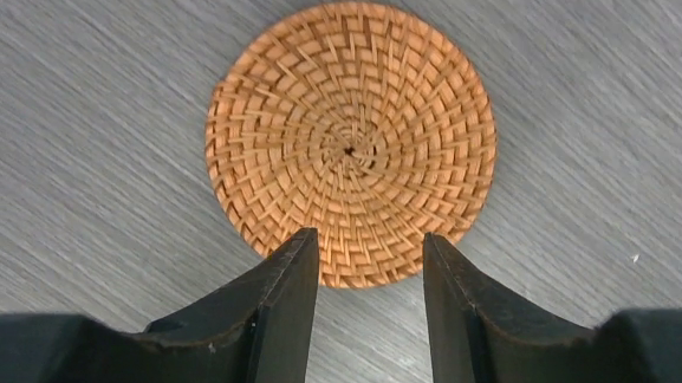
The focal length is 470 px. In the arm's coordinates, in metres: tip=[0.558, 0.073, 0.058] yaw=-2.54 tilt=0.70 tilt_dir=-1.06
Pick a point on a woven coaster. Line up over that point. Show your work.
Woven coaster: pixel (350, 125)
Going straight down, the gripper lands at: (364, 216)
Gap right in the image ~ -0.006 m
Gap up in the image ~ 0.034 m
Image right, in the arm's axes = (cos(yaw), sin(yaw)) = (cos(-2.54), sin(-2.54)) = (-0.824, -0.566)
Image up, in the arm's axes = (-sin(yaw), cos(yaw)) = (0.566, -0.824)
Move = gap right * image right + gap up * image up = -0.006 * (-0.824, -0.566) + 0.034 * (0.566, -0.824) = (0.024, -0.025) m
New position = tip + move = (0.558, 0.073) + (0.024, -0.025) = (0.582, 0.048) m
Length of the move = sqrt(0.024**2 + (-0.025)**2) = 0.035 m
Lined up to begin with (within 0.02 m)? 0.035 >= 0.02, so no
